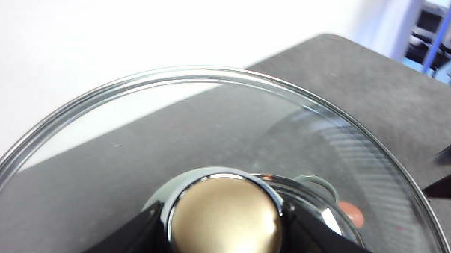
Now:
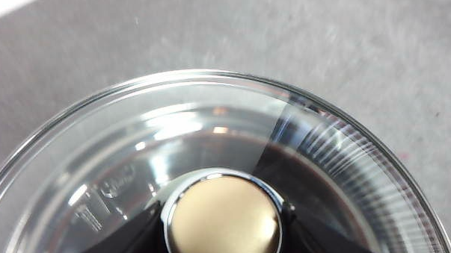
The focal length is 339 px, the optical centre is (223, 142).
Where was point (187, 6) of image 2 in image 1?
[250, 118]
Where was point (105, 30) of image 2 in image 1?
[197, 132]
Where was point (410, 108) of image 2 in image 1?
hidden
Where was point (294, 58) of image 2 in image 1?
[322, 155]
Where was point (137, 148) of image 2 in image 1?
hidden
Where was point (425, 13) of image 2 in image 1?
[425, 129]
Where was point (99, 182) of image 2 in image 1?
hidden
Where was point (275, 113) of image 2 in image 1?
[296, 179]
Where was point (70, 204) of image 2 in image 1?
hidden
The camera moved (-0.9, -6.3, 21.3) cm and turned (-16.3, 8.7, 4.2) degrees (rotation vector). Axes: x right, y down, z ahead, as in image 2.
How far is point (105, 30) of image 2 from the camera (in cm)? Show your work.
In image 1: (197, 132)
Lens distortion: small
Corrected for the turn = (197, 132) rotated by (16.3, -8.7, -4.2) degrees = (137, 34)
Parallax in x = 137 - 105 = 32 px
Pixels from centre = 137 - 223 = -86 px
Depth = (focal length * move right - pixels from centre * move ahead) / parallax = (339 * (-0.9) - (-86) * 21.3) / 32 = (-305.1 - (-1831.8)) / 32 = 1526.7 / 32 = 47.7 cm
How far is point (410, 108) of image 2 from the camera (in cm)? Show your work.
In image 1: hidden, so can't triangulate
Estimated depth ~ 44.1 cm
